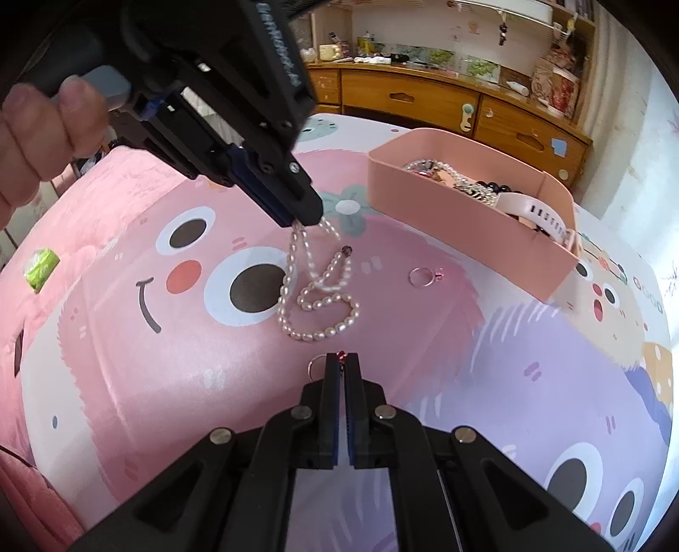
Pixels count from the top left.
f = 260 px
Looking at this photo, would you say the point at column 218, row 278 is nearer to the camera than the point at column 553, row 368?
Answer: No.
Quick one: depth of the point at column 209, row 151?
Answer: About 107 mm.
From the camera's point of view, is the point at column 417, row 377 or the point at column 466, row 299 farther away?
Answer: The farther one is the point at column 466, row 299.
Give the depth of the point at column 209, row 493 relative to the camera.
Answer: Roughly 42 mm from the viewpoint.
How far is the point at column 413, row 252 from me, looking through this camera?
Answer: About 181 mm.
